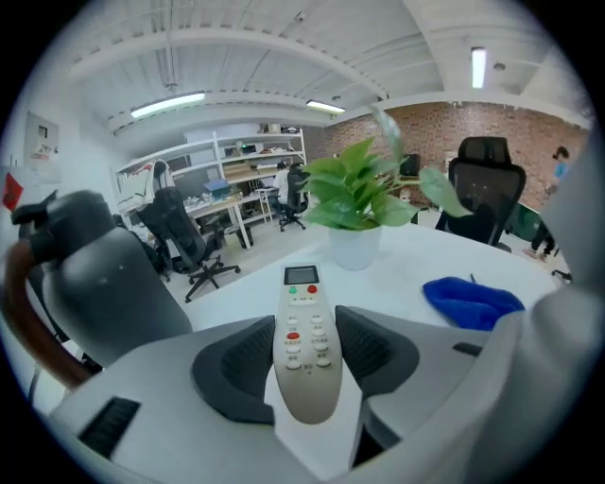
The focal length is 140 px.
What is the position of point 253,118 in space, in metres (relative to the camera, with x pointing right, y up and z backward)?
(-1.214, 2.901, -2.720)

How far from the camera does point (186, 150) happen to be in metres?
1.916

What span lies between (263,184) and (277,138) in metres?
1.268

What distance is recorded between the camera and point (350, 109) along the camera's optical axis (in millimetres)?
3240

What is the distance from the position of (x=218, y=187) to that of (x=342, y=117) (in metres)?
4.213

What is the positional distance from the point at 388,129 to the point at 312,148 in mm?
5910

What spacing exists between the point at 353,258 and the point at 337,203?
9.7 cm

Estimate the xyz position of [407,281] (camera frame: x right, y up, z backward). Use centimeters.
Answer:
(17.0, -7.0, -19.9)

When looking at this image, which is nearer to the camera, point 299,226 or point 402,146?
point 402,146

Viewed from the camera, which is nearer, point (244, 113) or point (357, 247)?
point (357, 247)

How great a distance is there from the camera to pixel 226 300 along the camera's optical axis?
21.8cm

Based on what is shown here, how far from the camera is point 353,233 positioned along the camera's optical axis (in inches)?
7.89

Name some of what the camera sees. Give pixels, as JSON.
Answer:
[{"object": "slim pale-grey plastic remote control", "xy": [304, 349]}]

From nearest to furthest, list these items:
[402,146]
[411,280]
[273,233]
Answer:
[402,146] → [411,280] → [273,233]

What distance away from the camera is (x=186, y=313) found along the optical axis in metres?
0.190

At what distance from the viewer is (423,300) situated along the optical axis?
0.161m

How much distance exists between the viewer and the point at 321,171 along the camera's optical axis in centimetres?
20.7

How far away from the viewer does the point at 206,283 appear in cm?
136.0
